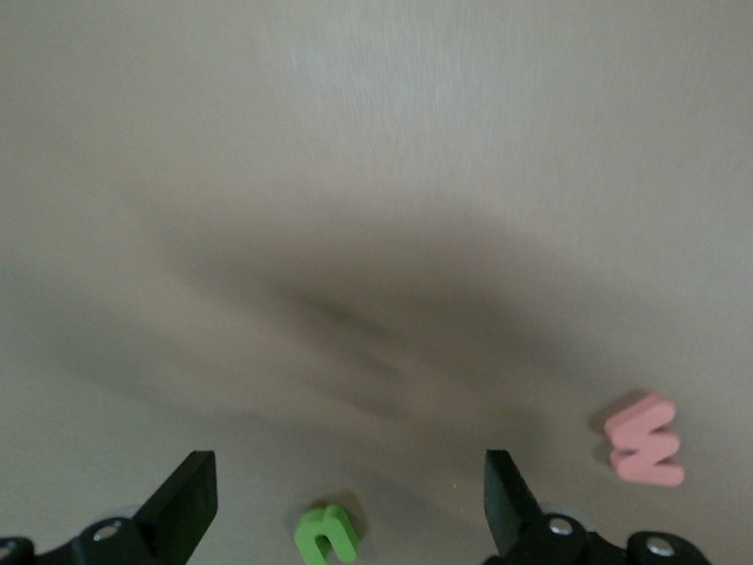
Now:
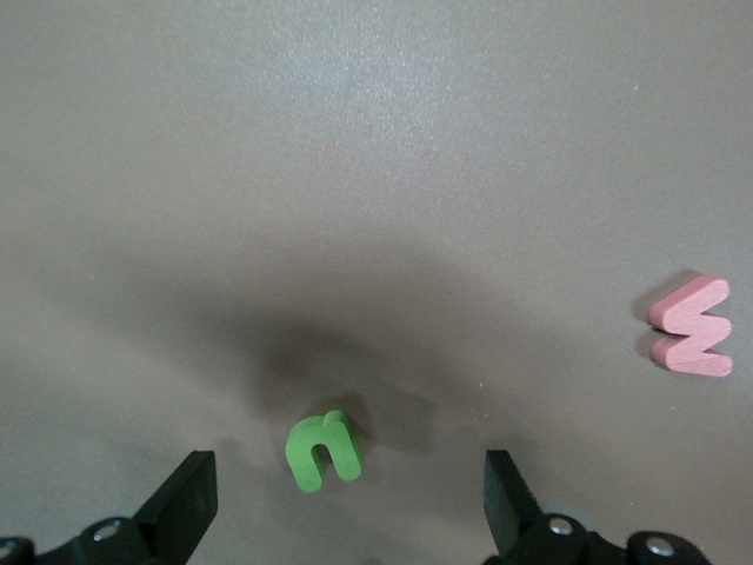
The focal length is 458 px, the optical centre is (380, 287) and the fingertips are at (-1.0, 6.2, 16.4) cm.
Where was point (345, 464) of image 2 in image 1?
[343, 551]
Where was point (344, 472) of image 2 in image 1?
[342, 556]
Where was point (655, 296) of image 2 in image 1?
[609, 411]
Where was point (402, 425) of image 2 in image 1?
[392, 512]
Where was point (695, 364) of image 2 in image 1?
[649, 473]
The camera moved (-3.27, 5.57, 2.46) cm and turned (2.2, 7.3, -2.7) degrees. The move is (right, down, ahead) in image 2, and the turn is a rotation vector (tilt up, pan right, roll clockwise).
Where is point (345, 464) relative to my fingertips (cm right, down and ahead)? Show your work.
Same point in image 1: (343, 551)
Lens distortion: small
Corrected for the turn = (343, 551) rotated by (-2.2, -7.3, 2.7) degrees = (268, 577)
Shift in y = 577 - 464 = 113 px
Pixels from centre = 577 - 287 = 290 px
Depth = (focal length * move down - pixels from centre * move ahead) / shift = (458 * 5.57 - 290 * 2.46) / 113 = (2551.06 - 713.4) / 113 = 1837.66 / 113 = 16.3 cm
Right of the camera = (x - centre x) * depth / focal length = (345 - 380) * 16.3 / 458 = -1.2 cm
Down from the camera = (y - centre y) * depth / focal length = (464 - 287) * 16.3 / 458 = 6.3 cm
From the fingertips = (right, down, depth) - fingertips = (-1.2, 6.3, 16.3) - (-1.0, 6.2, 16.4) = (-0.2, 0.1, -0.1) cm
If I closed now, would that point be between the fingertips? yes
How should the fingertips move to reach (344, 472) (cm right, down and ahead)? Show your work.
Same point in image 1: (342, 556)
Lens distortion: small
Corrected for the turn = (342, 556) rotated by (-2.2, -7.3, 2.7) degrees = (267, 583)
Shift in y = 583 - 472 = 111 px
Pixels from centre = 583 - 287 = 296 px
Depth = (focal length * move down - pixels from centre * move ahead) / shift = (458 * 5.57 - 296 * 2.46) / 111 = (2551.06 - 728.16) / 111 = 1822.9 / 111 = 16.4 cm
Right of the camera = (x - centre x) * depth / focal length = (344 - 380) * 16.4 / 458 = -1.3 cm
Down from the camera = (y - centre y) * depth / focal length = (472 - 287) * 16.4 / 458 = 6.6 cm
From the fingertips = (right, down, depth) - fingertips = (-1.3, 6.6, 16.4) - (-1.0, 6.2, 16.4) = (-0.3, 0.4, 0.0) cm
If I closed now, would that point be between the fingertips? yes
